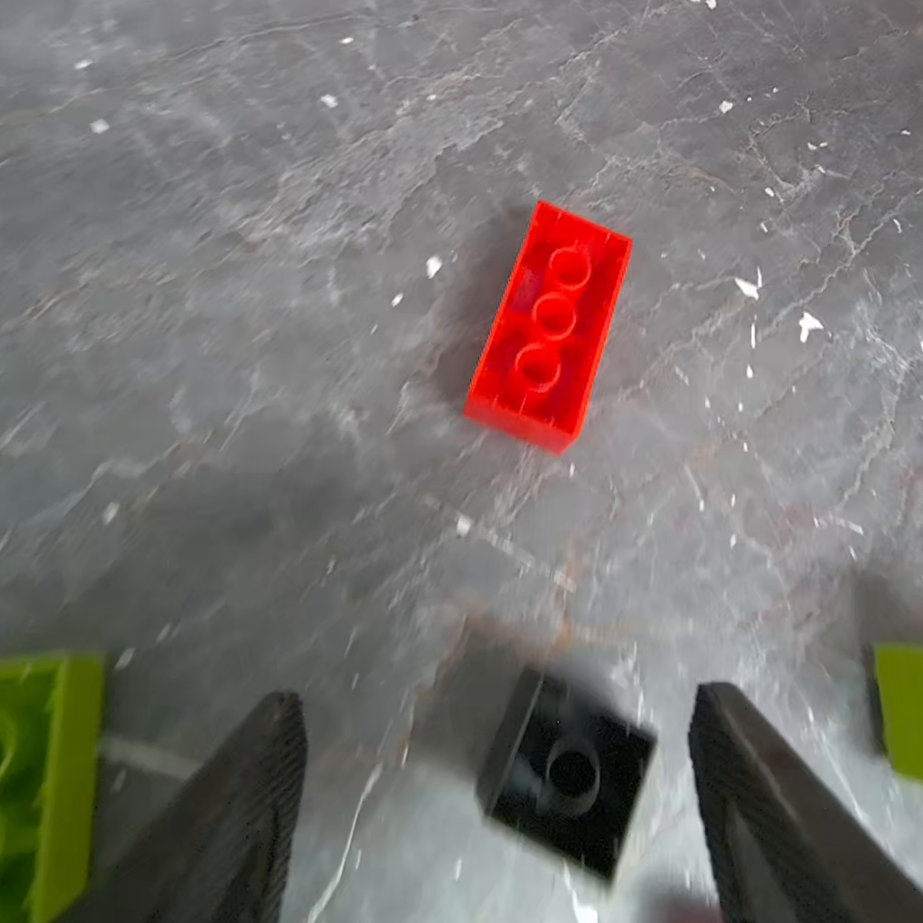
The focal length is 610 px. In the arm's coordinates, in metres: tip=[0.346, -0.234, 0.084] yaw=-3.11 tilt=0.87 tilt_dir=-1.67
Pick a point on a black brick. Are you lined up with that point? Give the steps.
Black brick: at (569, 774)
Where the gripper would land if it went straight down: (458, 698)
Offset right in the picture ≈ 0.024 m
Offset up in the picture ≈ -0.014 m
Picture right, in the arm's axes = (cos(yaw), sin(yaw)) = (cos(-3.11), sin(-3.11)) = (-1.000, -0.032)
Picture up, in the arm's axes = (-sin(yaw), cos(yaw)) = (0.032, -1.000)
Move = offset right · picture right + offset up · picture up = 0.024 · (-1.000, -0.032) + (-0.014) · (0.032, -1.000) = (-0.024, 0.013) m
New position = tip + move = (0.346, -0.234) + (-0.024, 0.013) = (0.322, -0.221) m
Distance to move = √((-0.024)² + 0.013²) = 0.027 m
Lined up (within 0.02 m)? 0.027 ≥ 0.02, so no
